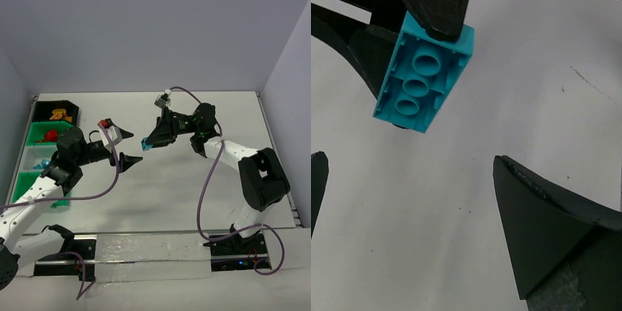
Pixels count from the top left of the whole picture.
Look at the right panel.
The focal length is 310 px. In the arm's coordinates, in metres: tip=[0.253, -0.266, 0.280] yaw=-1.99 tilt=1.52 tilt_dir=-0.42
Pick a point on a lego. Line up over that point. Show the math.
Lego: at (422, 84)
Going straight down, the gripper lands at: (444, 273)
Gap right in the picture: about 0.008 m, after correcting for the viewing angle (in raw pixels, the point is left of the landing spot)
Gap up in the picture: about 0.031 m
Picture right, in the arm's axes = (cos(yaw), sin(yaw)) = (cos(-1.99), sin(-1.99)) = (-0.407, -0.913)
Picture up, in the arm's axes = (-sin(yaw), cos(yaw)) = (0.913, -0.407)
Move = gap right * picture right + gap up * picture up = 0.008 * (-0.407, -0.913) + 0.031 * (0.913, -0.407) = (0.025, -0.020) m
Goal = tip + move = (0.253, -0.266) + (0.025, -0.020) = (0.278, -0.286) m
Length of the move = sqrt(0.025^2 + (-0.020)^2) = 0.032 m
Lined up before moving (within 0.02 m)? 0.032 >= 0.02, so no
